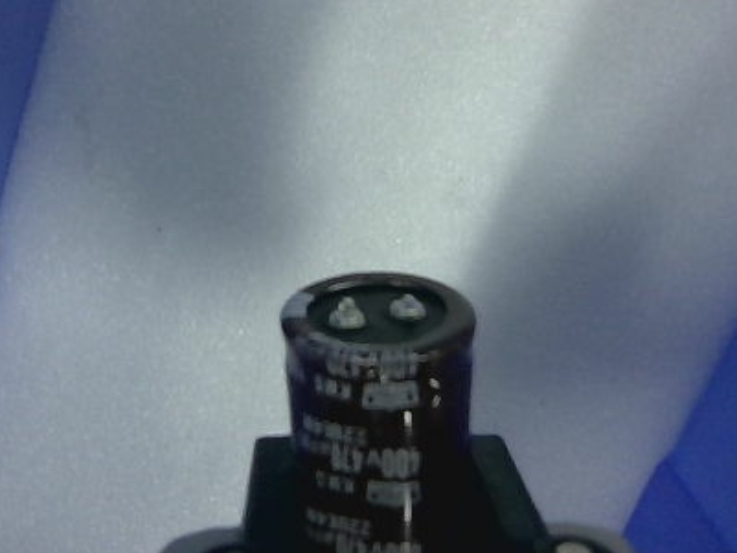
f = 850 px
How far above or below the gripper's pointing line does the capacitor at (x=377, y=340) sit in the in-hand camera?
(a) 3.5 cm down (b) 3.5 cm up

b

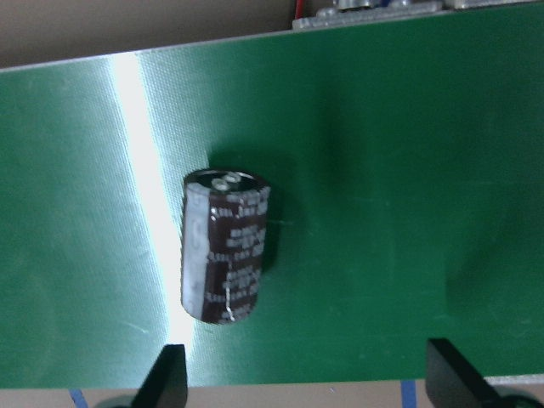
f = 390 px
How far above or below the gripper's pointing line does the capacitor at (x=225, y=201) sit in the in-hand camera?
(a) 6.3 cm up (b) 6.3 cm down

a

